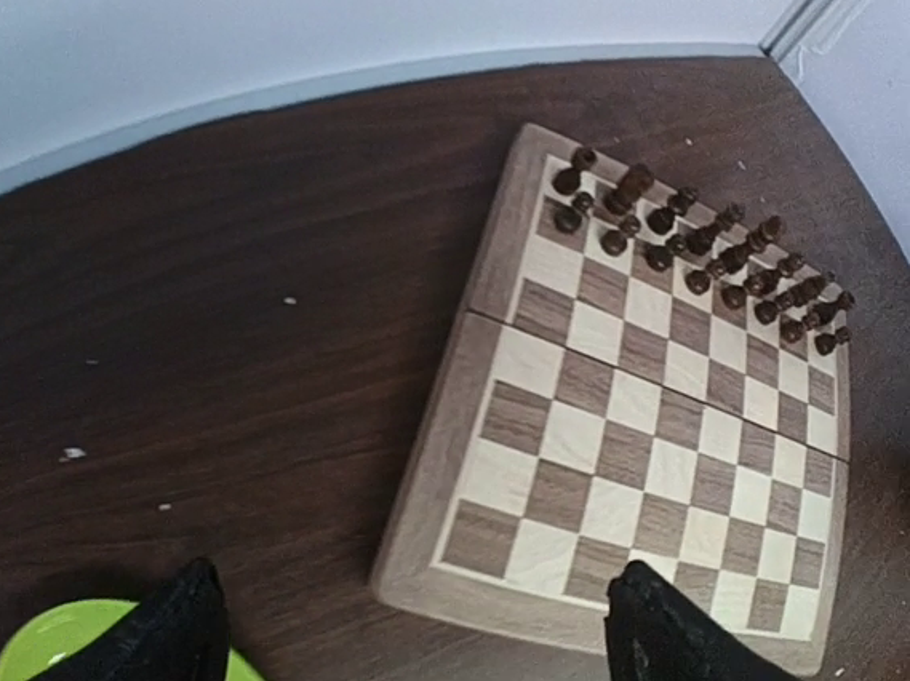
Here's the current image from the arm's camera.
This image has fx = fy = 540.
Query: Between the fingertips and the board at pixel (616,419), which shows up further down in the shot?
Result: The fingertips.
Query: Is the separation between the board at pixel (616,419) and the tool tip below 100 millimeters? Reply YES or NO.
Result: NO.
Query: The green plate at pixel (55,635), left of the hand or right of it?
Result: Left.
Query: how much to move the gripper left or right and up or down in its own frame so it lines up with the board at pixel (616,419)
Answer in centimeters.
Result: 10.0 centimeters right, 6.6 centimeters down.
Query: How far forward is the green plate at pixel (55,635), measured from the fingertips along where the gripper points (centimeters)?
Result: ~3.7 centimeters.
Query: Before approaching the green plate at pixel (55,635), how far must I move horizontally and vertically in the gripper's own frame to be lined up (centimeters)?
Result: 16.3 centimeters left, 11.8 centimeters down.
